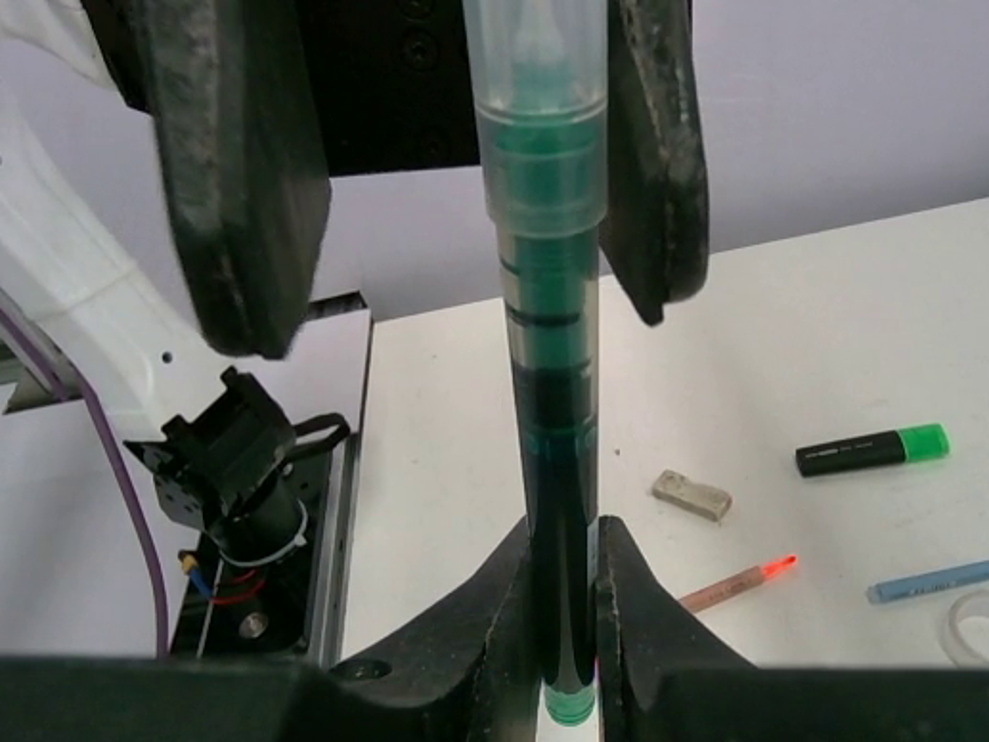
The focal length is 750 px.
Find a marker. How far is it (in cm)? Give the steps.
Location: (913, 444)
Opposite edges: (796, 463), (947, 438)
Span in the image = √((947 − 796)² + (463 − 438)²) = 153 px
Physical span ≈ 10.8 cm
Depth = focal length × physical span ÷ span in the image = 750 × 10.8 ÷ 153 = 52.9 cm
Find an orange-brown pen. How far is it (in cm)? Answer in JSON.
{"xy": [716, 597], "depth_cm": 47.7}
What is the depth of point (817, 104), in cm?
71.9
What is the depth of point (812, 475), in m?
0.54
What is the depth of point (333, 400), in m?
0.67
